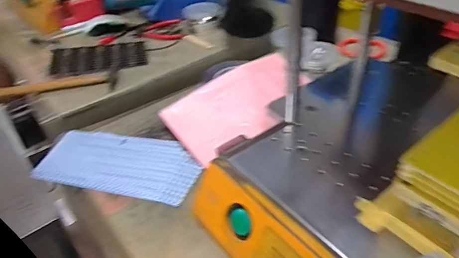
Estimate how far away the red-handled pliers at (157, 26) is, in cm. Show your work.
Opposite edges: (133, 34), (185, 35)
Actual size parallel to the image plane ≈ 15.0 cm
Apparent size = √((185 − 133)² + (35 − 34)²) = 52 px
Focal length ≈ 370 px
Depth = focal length × actual size ÷ apparent size = 370 × 15.0 ÷ 52 = 106.7 cm
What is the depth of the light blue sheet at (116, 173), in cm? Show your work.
Opposite edges: (50, 149), (196, 177)
Actual size parallel to the image plane ≈ 25.9 cm
Apparent size = √((196 − 50)² + (177 − 149)²) = 149 px
Depth = focal length × actual size ÷ apparent size = 370 × 25.9 ÷ 149 = 64.3 cm
